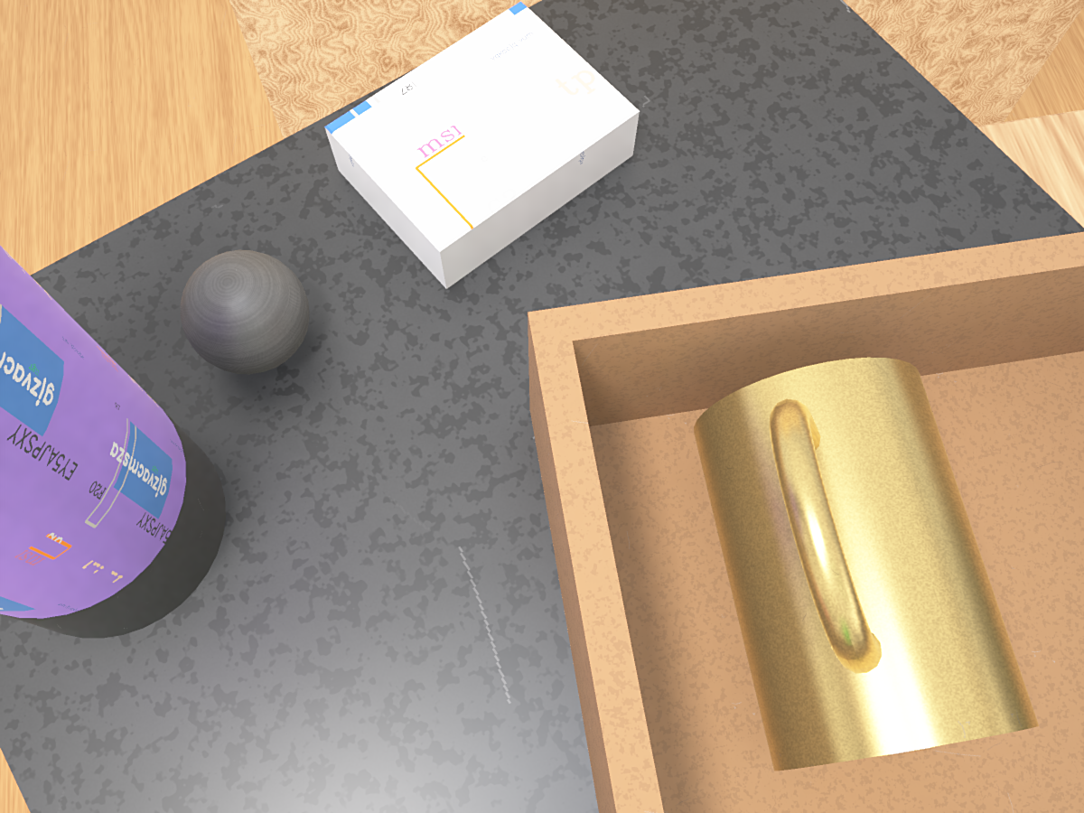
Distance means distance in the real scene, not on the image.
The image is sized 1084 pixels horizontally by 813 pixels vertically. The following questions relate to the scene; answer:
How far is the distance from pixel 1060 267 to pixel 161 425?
266mm

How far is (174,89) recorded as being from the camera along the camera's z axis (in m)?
1.286

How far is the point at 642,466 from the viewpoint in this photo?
33.0 centimetres

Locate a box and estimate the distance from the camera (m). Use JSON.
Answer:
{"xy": [483, 142], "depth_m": 0.350}

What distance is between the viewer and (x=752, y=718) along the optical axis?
29.9cm

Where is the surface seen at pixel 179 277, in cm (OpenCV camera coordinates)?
(-13.7, -4.9, 36.1)

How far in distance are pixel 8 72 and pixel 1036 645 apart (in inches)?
56.20

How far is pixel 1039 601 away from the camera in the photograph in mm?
313

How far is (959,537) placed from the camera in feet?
0.842

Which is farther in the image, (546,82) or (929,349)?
(546,82)

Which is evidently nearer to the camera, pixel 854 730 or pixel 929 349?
pixel 854 730

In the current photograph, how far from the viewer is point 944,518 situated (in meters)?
0.256

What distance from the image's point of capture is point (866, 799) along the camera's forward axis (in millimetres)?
291

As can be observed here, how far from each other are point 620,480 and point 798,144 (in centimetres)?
16.1

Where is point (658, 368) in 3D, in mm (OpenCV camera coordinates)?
(36, -12, 297)

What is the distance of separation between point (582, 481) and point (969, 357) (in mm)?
165

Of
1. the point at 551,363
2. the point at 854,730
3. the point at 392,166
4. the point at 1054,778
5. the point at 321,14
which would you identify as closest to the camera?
the point at 854,730

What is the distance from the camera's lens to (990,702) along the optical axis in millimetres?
236
